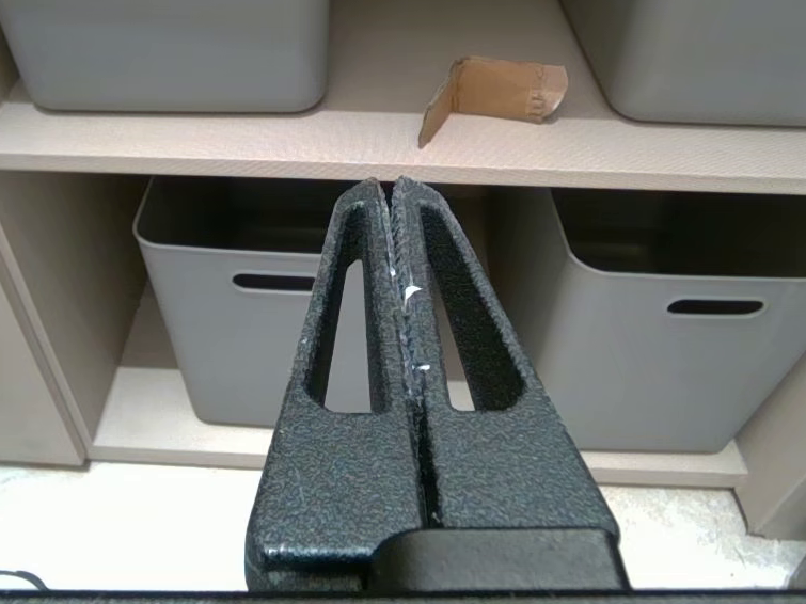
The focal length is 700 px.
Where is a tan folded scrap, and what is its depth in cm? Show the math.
Pixel: (494, 95)
Edges: (427, 106), (567, 77)
Apparent size = √((567 − 427)² + (106 − 77)²) = 143 px
Real size ≈ 10.9 cm
Distance from the camera = focal length × real size ÷ apparent size = 700 × 10.9 ÷ 143 = 53.4 cm
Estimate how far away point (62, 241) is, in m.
0.66
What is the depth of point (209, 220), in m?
0.85
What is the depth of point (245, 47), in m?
0.49
